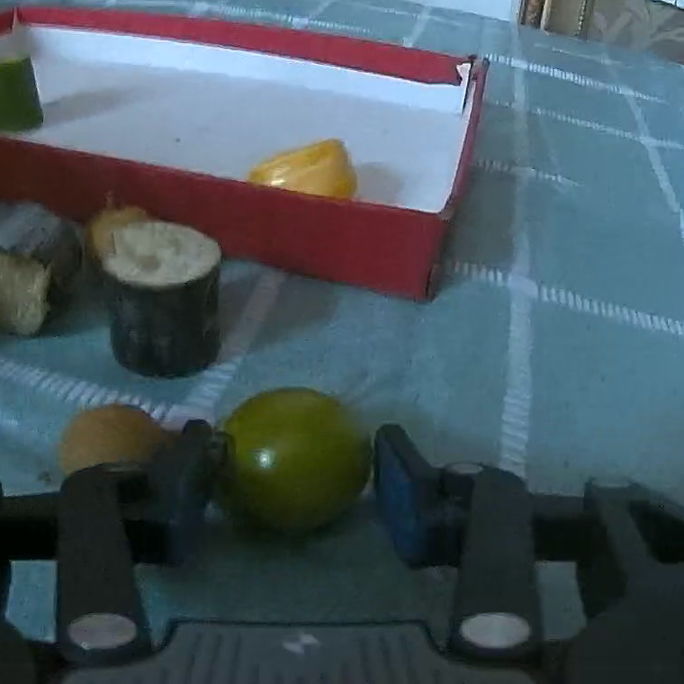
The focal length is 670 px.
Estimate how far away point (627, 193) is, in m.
0.327
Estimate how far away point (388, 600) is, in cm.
13.8
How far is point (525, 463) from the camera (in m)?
0.176
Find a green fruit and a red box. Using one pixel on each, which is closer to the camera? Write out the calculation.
Green fruit: pixel (301, 450), depth ≈ 12.7 cm
Red box: pixel (406, 101), depth ≈ 37.7 cm
Compare the depths: 12.7 < 37.7
Answer: green fruit
